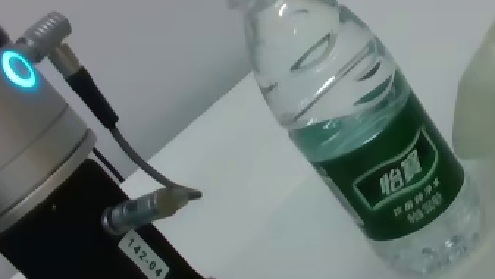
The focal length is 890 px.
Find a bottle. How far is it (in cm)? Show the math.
Pixel: (334, 85)
Endpoints: (293, 139), (396, 63)
Span in the image = √((396 - 293)² + (139 - 63)²) = 128 px
Physical span ≈ 5.7 cm
Depth = focal length · physical span / span in the image = 890 · 5.7 / 128 = 39.6 cm
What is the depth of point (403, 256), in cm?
42.6
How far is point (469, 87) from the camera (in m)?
0.437
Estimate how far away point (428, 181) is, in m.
0.405
